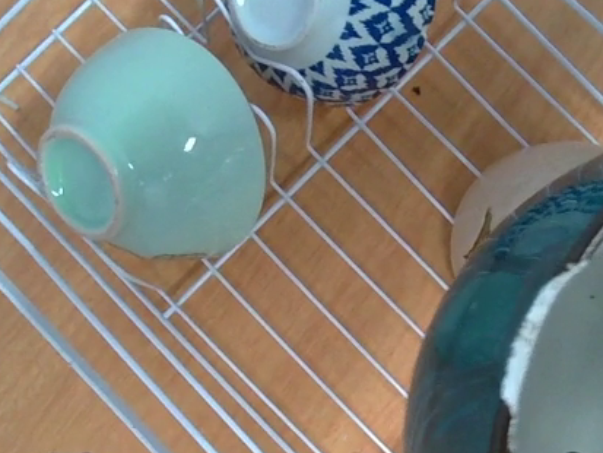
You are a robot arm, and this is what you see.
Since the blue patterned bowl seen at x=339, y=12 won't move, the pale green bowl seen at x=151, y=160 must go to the right in the image to meet it.
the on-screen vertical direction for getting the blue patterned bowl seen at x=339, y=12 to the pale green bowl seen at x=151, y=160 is down
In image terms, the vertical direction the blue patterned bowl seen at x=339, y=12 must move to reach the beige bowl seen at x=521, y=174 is down.
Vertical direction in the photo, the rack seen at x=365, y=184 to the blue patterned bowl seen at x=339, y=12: up.
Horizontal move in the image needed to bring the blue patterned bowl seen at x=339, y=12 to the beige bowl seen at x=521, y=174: right.
